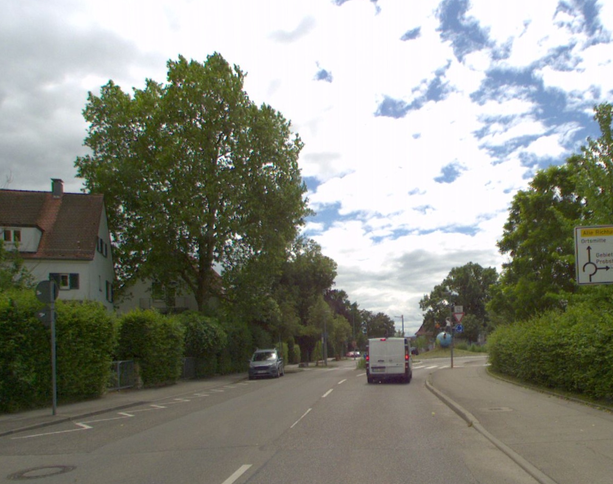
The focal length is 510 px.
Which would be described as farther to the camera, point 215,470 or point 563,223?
point 563,223

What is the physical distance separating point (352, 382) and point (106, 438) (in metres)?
13.3

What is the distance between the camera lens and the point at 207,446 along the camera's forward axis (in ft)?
26.7

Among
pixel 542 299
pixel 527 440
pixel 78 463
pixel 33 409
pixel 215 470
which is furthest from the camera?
pixel 542 299

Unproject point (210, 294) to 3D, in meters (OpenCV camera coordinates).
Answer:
(-8.88, 5.20, 50.31)

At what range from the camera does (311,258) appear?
75.8 metres

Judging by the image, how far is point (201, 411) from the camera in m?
13.4

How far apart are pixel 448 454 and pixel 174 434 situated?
5.54m

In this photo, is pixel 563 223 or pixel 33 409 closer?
pixel 33 409

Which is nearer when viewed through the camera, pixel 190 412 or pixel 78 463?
pixel 78 463

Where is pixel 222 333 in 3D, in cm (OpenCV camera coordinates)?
(-461, 518, 2940)

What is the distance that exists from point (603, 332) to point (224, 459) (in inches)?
328

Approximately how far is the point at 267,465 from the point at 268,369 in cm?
2294

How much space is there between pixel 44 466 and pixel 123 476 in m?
2.03

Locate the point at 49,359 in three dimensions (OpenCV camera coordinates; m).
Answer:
(-7.35, 3.46, 15.66)

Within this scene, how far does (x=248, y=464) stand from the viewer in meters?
6.57

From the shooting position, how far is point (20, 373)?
553 inches

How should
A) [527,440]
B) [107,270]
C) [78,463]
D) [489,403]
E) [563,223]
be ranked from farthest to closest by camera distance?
1. [107,270]
2. [563,223]
3. [489,403]
4. [78,463]
5. [527,440]

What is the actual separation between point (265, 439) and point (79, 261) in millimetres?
26980

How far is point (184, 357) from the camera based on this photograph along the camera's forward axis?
28.0 meters

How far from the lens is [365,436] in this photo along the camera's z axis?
8.23 m

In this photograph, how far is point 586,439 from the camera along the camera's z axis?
22.2ft

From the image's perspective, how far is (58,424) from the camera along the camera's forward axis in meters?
12.6
